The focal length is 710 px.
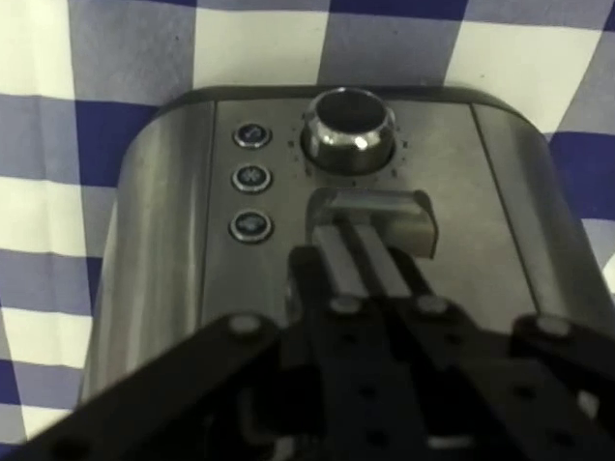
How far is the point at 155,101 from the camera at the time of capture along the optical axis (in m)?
0.26

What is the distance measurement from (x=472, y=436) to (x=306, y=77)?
170 millimetres

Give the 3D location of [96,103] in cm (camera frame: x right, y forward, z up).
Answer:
(-8.0, 26.0, 4.8)

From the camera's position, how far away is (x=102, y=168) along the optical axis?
0.919ft

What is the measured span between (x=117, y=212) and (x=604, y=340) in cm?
15.4

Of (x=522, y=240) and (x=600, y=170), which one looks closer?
(x=522, y=240)

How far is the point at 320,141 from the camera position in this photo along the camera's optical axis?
0.21 m

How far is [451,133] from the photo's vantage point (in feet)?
0.72

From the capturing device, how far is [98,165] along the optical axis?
0.28 meters

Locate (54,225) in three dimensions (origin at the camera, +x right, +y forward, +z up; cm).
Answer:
(-11.1, 30.1, 0.2)

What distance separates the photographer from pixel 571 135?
0.899ft

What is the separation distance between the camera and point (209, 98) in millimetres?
238

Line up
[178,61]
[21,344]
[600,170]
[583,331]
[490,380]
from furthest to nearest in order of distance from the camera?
[21,344] > [600,170] > [178,61] > [583,331] > [490,380]

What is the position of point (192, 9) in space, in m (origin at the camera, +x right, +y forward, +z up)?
(-0.039, 0.236, 0.076)

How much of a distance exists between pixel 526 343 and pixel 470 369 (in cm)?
2.2

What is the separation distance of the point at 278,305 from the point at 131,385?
7.9 cm

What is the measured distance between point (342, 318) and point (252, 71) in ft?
0.48

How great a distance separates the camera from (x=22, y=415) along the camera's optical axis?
0.40 m

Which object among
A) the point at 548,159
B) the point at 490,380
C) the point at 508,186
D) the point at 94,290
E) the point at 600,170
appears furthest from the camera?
the point at 94,290

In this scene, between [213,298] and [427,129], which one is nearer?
[213,298]

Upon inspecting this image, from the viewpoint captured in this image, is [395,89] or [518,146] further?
[395,89]

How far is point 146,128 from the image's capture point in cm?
24.2

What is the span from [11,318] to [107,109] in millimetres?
140
